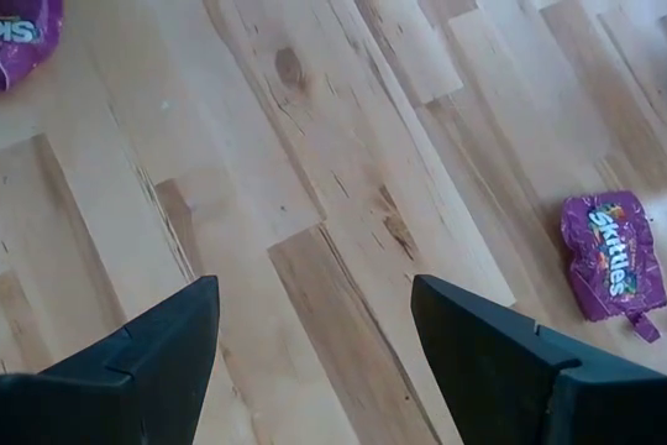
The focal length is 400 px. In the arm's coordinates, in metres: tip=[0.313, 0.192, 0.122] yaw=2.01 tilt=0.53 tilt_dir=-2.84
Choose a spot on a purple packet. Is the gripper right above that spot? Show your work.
Purple packet: pixel (614, 270)
Where the gripper would land: (285, 290)
Offset right in the image ≈ 0.214 m
Offset up in the image ≈ 0.014 m
Image right, in the arm's axes = (cos(yaw), sin(yaw)) = (cos(2.01), sin(2.01)) = (-0.425, 0.905)
Image up, in the arm's axes = (-sin(yaw), cos(yaw)) = (-0.905, -0.425)
Move = offset right * image right + offset up * image up = 0.214 * (-0.425, 0.905) + 0.014 * (-0.905, -0.425) = (-0.104, 0.188) m
Goal = tip + move = (0.313, 0.192) + (-0.104, 0.188) = (0.209, 0.380) m
Length of the move = sqrt((-0.104)^2 + 0.188^2) = 0.215 m
Lined up (within 0.02 m)? 0.215 >= 0.02, so no
